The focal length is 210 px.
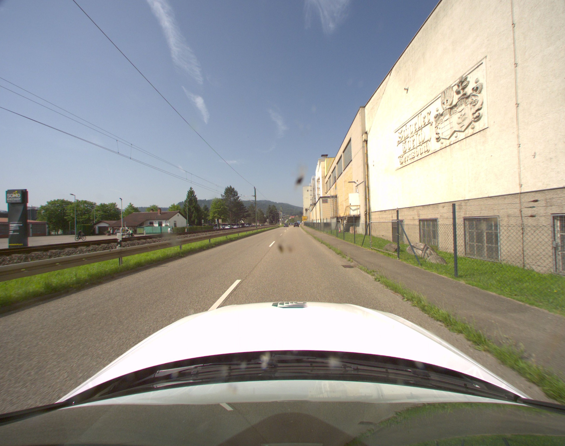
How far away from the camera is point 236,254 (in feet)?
34.9

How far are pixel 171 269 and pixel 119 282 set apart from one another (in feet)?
5.42

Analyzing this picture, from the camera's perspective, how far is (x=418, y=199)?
11.6m

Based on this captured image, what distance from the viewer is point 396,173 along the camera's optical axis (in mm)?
13682

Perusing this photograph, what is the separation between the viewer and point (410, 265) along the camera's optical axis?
6899 mm

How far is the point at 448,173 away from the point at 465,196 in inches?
55.4

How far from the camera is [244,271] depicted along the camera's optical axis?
275 inches

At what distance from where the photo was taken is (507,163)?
700 cm

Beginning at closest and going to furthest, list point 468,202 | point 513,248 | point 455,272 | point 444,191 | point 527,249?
point 455,272 < point 527,249 < point 513,248 < point 468,202 < point 444,191

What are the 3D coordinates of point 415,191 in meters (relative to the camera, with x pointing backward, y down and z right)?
(-11.82, -1.64, 7.23)

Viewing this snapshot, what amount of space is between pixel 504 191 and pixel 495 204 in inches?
19.1

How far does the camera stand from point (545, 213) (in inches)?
237

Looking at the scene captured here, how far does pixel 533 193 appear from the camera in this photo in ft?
20.7

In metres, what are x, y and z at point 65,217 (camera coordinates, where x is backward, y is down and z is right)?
(-75.12, -1.68, -78.60)

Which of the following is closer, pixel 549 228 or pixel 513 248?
pixel 549 228

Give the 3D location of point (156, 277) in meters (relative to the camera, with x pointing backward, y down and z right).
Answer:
(-6.35, 1.64, -3.91)

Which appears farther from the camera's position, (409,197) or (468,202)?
(409,197)

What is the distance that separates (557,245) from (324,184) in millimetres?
43018

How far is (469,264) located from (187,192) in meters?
70.8

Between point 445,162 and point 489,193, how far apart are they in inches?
101

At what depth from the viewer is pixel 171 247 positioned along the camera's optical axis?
10454mm

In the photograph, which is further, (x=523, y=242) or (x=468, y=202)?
(x=468, y=202)

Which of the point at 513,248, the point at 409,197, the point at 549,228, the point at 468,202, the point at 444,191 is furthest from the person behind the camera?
the point at 409,197
